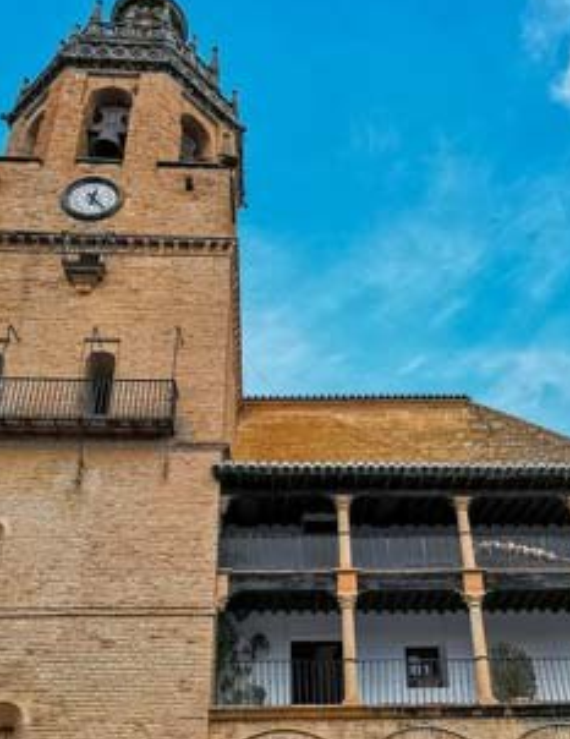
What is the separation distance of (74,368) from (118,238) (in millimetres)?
3394

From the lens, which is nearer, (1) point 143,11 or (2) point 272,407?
(2) point 272,407

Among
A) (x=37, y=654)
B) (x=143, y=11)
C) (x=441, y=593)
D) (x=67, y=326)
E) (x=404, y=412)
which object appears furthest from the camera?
(x=143, y=11)

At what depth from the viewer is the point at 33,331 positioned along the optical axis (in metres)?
15.7

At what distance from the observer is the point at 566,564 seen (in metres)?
13.5

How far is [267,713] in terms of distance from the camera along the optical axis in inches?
421

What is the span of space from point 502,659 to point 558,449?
613 cm

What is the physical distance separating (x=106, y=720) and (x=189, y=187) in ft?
40.8

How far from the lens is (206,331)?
1589 centimetres

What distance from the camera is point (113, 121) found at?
2127 cm

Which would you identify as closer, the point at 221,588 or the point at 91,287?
the point at 221,588

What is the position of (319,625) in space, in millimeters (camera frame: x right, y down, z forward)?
(644, 4830, 13415)

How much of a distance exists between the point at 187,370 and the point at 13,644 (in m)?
6.26

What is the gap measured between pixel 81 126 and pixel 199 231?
4.88 m

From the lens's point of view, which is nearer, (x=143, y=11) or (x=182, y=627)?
(x=182, y=627)

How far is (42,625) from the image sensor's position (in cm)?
1149

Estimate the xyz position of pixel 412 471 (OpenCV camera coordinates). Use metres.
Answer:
(2.30, 1.87, 13.36)

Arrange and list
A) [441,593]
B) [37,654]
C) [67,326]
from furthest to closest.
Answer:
[67,326] → [441,593] → [37,654]

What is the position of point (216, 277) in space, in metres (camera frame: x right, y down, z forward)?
(-1.47, -1.82, 16.78)

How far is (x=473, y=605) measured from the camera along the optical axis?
12.0m

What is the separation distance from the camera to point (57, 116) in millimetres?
20126

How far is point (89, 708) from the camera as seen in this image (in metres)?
10.6

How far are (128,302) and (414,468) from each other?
7063 mm
